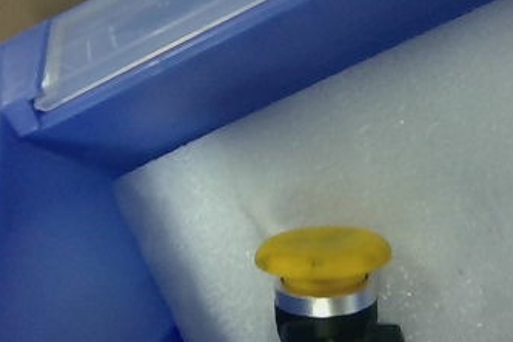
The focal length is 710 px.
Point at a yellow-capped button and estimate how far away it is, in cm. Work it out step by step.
Position in the image: (327, 259)
Edges: (256, 261), (388, 261)
Span in pixels = 388 − 256 = 132 px
Actual span ≈ 3.7 cm
Depth = focal length × actual span / span in pixels = 710 × 3.7 / 132 = 19.9 cm
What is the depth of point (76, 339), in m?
0.187
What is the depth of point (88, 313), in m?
0.196
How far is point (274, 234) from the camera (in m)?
0.211
